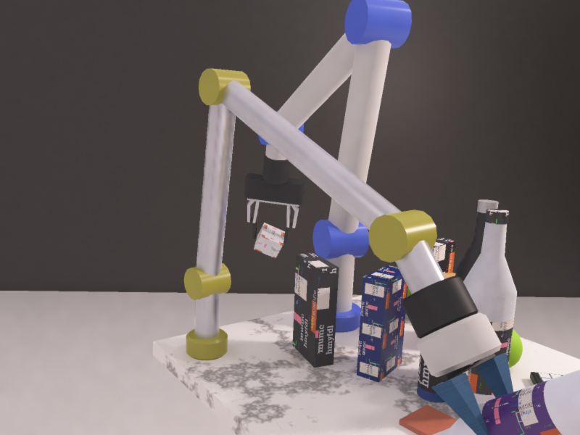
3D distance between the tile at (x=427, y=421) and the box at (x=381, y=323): 16.4 cm
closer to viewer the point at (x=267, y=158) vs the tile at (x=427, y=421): the tile at (x=427, y=421)
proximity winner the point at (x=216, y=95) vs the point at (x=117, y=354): the point at (x=216, y=95)
